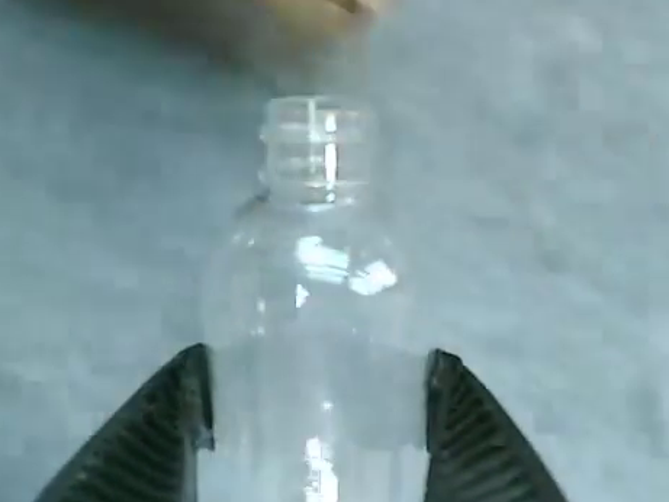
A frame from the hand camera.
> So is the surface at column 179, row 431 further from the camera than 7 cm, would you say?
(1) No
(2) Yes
2
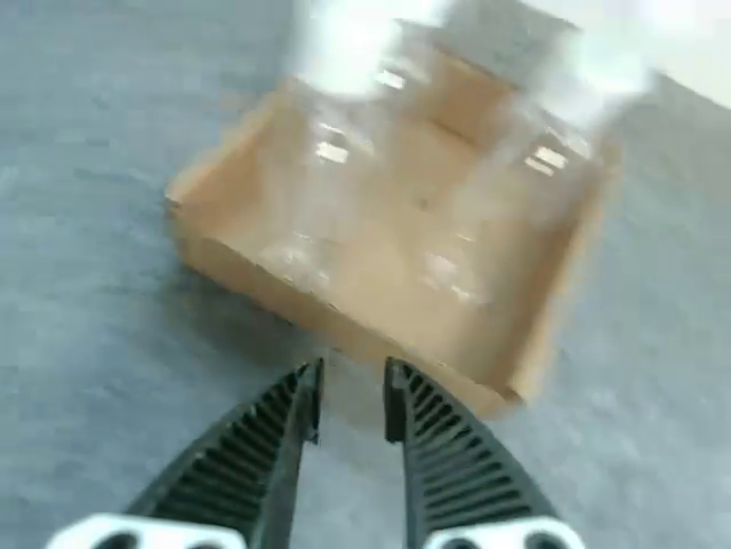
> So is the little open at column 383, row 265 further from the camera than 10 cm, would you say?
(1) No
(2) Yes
2
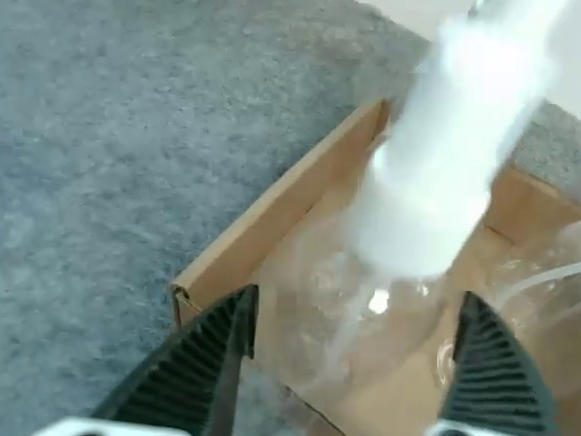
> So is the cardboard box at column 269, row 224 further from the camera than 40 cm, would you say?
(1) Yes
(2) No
2
